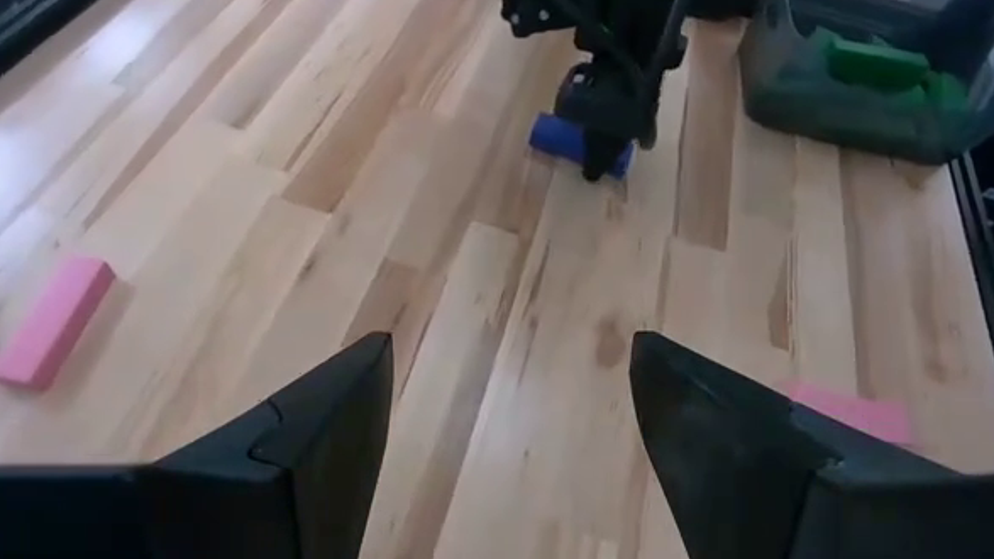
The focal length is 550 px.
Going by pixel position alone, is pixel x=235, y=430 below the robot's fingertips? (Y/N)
Y.
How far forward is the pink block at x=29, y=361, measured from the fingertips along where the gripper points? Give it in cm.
It's 15.0 cm.
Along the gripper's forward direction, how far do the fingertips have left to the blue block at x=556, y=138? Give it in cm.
The blue block at x=556, y=138: 32.1 cm.
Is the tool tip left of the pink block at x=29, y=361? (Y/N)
N
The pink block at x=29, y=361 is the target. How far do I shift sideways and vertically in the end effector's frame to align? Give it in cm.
You'd move 23.8 cm left and 8.8 cm down.
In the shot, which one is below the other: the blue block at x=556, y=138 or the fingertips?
In the shot, the fingertips are below the blue block at x=556, y=138.
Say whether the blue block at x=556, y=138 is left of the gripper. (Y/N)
N
